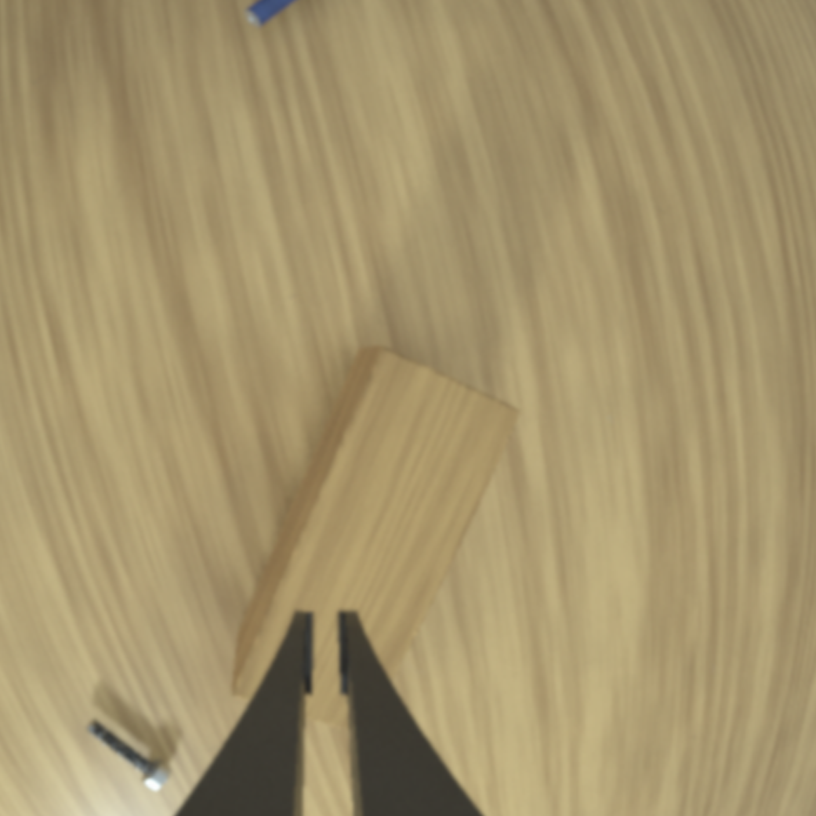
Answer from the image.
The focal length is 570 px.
gap fingertips the bolt: 169 mm.
the block along-axis offset from fingertips: 45 mm.
Vertical direction from the gripper axis to the spot at (786, 85) in wrist view: Up.
the spot at (786, 85) forward distance from tips along the gripper's axis: 153 mm.
fingertip aim correction toward the block: 16 mm right and 9 mm up.
